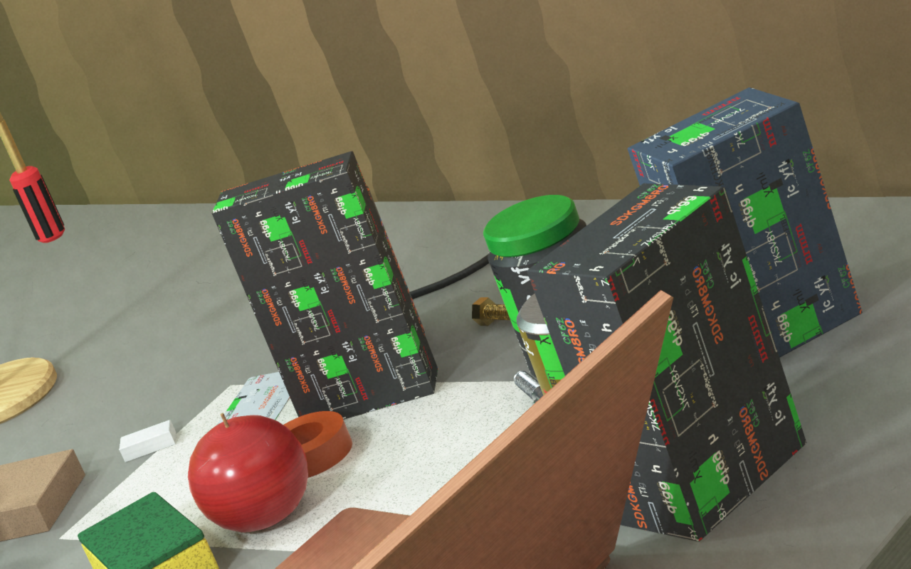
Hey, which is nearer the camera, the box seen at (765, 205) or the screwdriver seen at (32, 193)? the box
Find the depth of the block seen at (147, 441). about 160 cm
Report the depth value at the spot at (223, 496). about 139 cm
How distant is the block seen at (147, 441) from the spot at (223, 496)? about 23 cm
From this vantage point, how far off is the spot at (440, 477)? about 141 cm
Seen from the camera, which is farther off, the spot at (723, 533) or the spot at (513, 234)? the spot at (513, 234)
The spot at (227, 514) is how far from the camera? about 139 cm
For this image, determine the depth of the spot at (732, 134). about 134 cm
